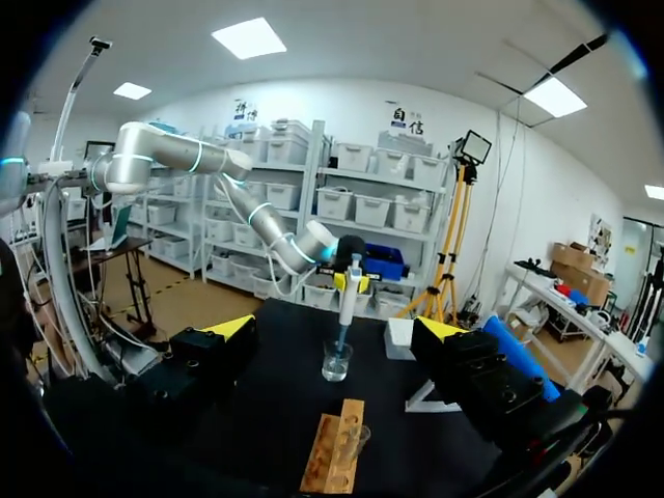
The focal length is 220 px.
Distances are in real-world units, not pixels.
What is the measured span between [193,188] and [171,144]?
6.557ft

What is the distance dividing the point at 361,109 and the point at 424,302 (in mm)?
2119

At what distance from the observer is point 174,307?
1599mm

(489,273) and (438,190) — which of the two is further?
(489,273)

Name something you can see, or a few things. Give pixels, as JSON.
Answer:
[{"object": "beaker", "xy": [334, 363]}, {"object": "rack", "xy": [334, 457]}]

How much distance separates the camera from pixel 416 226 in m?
1.700

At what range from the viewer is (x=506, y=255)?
6.978 feet

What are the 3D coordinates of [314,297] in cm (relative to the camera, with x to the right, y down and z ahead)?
(-19.9, 49.9, 195.1)

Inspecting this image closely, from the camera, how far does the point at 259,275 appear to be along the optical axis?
2.010m

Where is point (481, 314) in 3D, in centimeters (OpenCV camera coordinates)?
(191.8, 95.6, 231.2)

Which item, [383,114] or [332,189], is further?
[383,114]

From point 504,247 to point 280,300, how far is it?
2.644m

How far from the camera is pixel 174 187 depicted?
6.761 feet

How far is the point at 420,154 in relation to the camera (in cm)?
207.8

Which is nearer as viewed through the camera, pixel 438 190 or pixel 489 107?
pixel 438 190

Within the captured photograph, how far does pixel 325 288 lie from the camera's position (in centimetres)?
202.7

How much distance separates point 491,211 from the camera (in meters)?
2.055

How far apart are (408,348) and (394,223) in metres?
1.327
